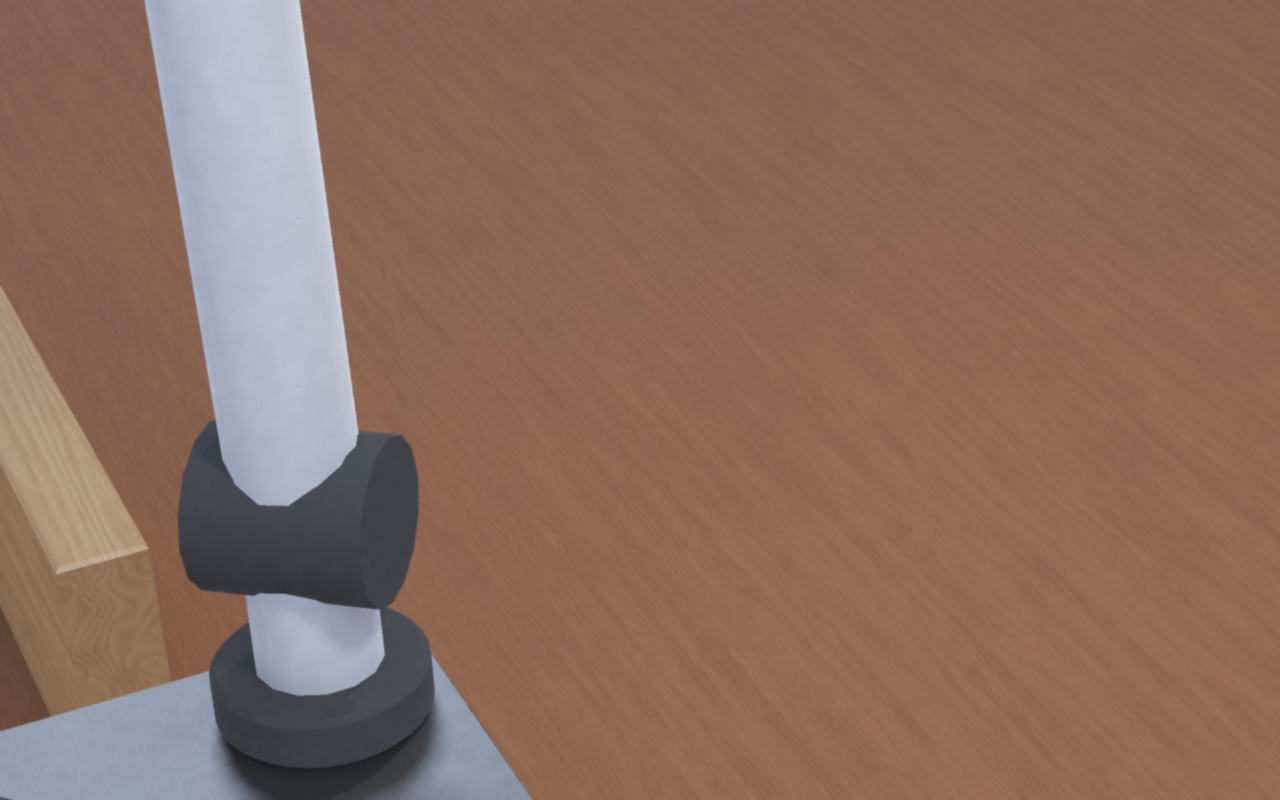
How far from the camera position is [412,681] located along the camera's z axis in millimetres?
1608

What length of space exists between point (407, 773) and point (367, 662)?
70 mm

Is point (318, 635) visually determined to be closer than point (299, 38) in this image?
No

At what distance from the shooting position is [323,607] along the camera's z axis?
157.1 centimetres

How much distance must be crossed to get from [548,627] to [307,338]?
132.3 centimetres

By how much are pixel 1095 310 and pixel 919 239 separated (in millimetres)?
284

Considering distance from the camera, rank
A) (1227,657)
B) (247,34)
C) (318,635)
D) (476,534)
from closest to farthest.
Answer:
(247,34)
(318,635)
(1227,657)
(476,534)

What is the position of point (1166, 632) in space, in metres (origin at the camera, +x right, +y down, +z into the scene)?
(0.522, 0.231, 2.718)

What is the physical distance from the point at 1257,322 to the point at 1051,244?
0.31 meters

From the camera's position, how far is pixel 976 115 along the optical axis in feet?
12.48

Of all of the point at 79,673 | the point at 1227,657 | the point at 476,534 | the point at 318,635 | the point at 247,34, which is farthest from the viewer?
the point at 476,534

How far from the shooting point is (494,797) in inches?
61.59

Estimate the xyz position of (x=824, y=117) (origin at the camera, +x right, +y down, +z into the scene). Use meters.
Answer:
(0.257, -0.394, 3.821)

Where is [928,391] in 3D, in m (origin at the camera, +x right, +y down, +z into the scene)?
(0.332, -0.010, 3.151)

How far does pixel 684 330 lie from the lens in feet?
10.84

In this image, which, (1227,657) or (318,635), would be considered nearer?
(318,635)

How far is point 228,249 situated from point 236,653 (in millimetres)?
303

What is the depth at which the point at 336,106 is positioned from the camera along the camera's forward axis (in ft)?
12.90

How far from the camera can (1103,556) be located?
111.80 inches

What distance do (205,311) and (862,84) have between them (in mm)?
2528

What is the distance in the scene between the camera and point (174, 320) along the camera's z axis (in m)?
3.39

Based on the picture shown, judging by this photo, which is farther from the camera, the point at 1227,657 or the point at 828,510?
the point at 828,510

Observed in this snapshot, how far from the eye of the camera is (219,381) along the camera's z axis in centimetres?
150.2
